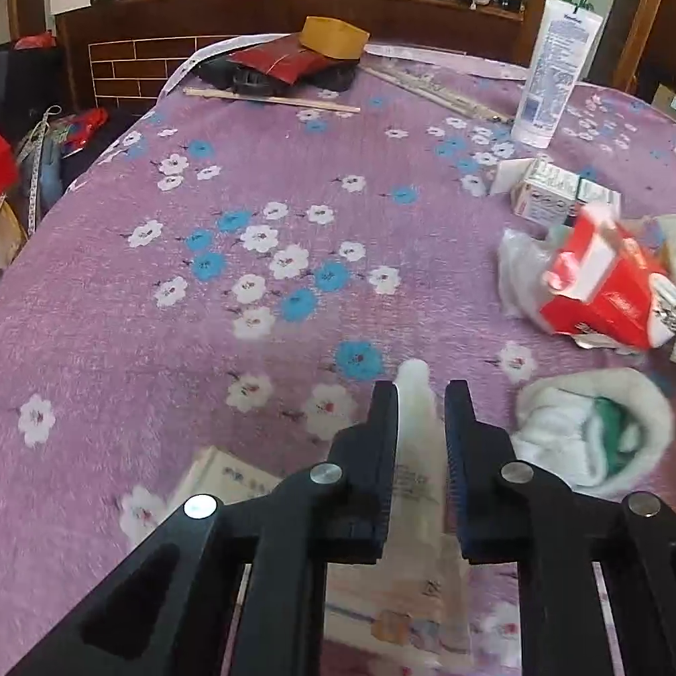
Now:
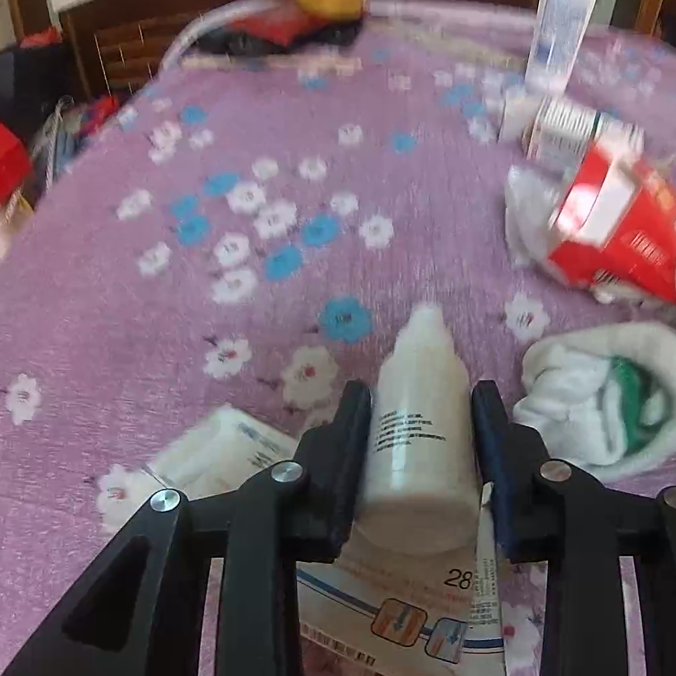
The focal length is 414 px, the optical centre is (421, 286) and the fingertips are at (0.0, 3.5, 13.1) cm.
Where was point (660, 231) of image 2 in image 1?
[636, 288]
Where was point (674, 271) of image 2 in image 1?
[646, 321]
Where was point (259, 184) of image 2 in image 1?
[271, 226]
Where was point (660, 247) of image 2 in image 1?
[636, 302]
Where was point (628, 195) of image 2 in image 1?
[609, 258]
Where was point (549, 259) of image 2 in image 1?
[538, 313]
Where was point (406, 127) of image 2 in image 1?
[405, 179]
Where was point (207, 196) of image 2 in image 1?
[220, 232]
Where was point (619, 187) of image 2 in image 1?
[600, 251]
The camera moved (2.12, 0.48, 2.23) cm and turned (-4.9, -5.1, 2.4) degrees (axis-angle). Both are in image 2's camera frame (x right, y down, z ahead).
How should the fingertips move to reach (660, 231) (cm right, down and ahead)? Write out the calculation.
Same point in image 1: (636, 288)
Lens distortion: too large to triangulate
Estimated depth: about 16.0 cm
Right of the camera: about 10.6 cm
Down from the camera: about -2.4 cm
Offset = (right, down, depth) - fingertips = (10.6, -2.4, 16.0) - (0.0, 3.5, 13.1) = (10.6, -5.9, 2.9) cm
Between the fingers? no
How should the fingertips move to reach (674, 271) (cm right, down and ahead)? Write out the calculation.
Same point in image 1: (646, 321)
Lens distortion: too large to triangulate
Estimated depth: about 16.3 cm
Right of the camera: about 11.5 cm
Down from the camera: about -0.7 cm
Offset = (right, down, depth) - fingertips = (11.5, -0.7, 16.3) - (0.0, 3.5, 13.1) = (11.5, -4.2, 3.2) cm
Between the fingers? no
